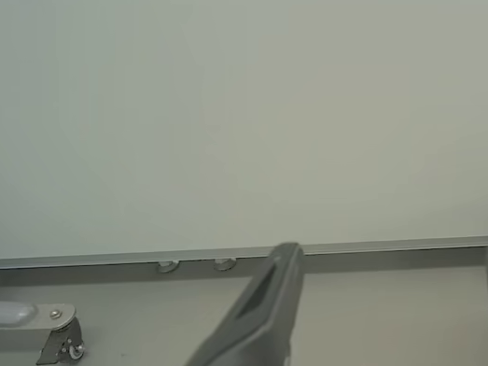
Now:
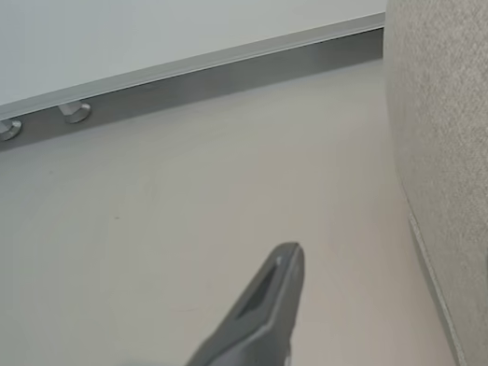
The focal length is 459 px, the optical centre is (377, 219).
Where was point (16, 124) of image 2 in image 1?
[175, 262]
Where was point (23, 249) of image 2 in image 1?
out of view
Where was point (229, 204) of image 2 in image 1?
out of view
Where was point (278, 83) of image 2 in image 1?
[388, 271]
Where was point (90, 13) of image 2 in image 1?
[269, 202]
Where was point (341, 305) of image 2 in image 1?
out of view
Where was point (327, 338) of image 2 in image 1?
out of view
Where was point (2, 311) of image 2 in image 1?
out of view
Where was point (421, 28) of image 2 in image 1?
out of view
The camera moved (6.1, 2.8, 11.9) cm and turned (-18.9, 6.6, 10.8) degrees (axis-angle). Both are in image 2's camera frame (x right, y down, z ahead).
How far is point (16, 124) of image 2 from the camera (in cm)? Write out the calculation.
Same point in image 1: (175, 262)
Lens distortion: too large to triangulate
Depth by eye ≈ 64.6 cm
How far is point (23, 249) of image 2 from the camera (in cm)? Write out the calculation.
Same point in image 1: out of view, so can't triangulate
Depth by eye ≈ 53.5 cm
